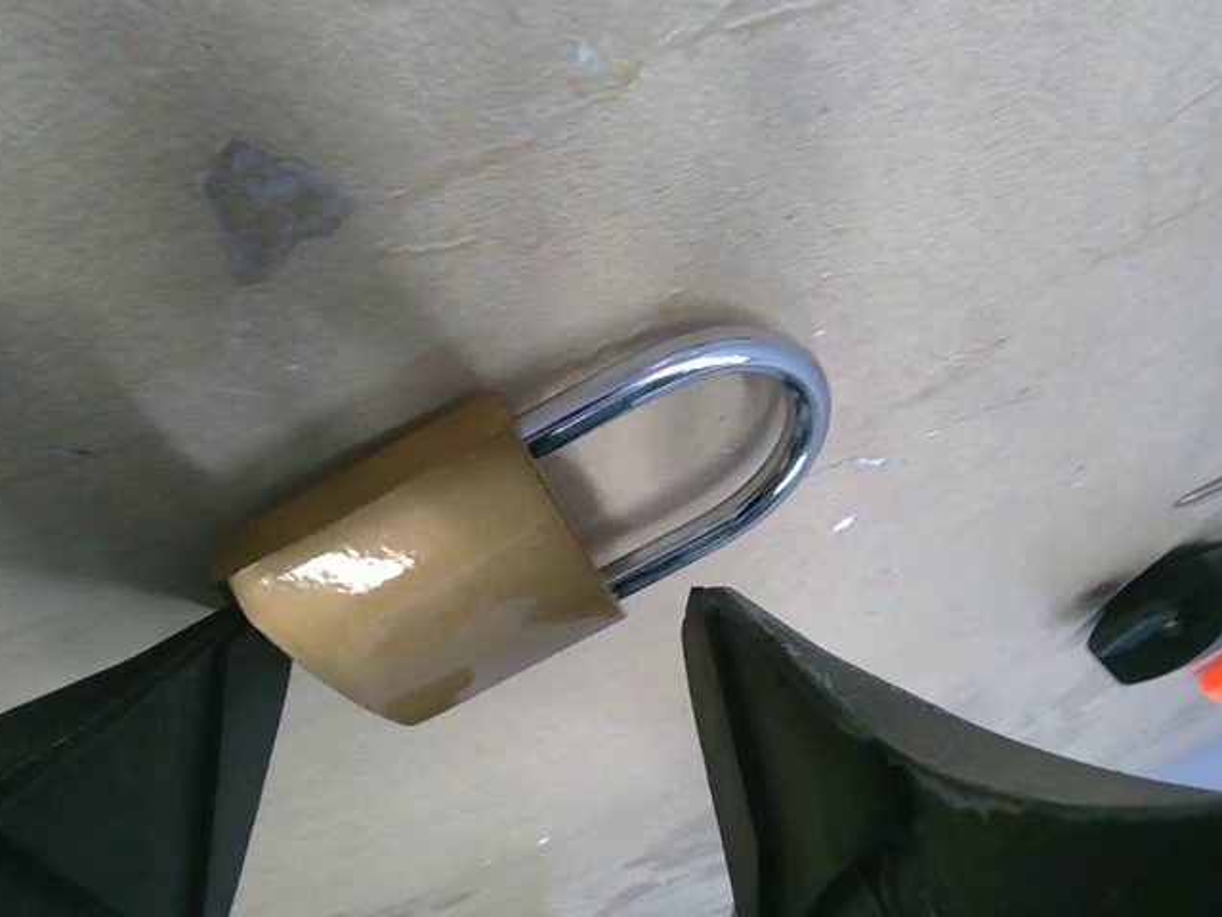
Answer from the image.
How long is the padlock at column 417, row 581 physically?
I'd guess 101 millimeters.

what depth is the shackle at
Close to 135 millimeters.

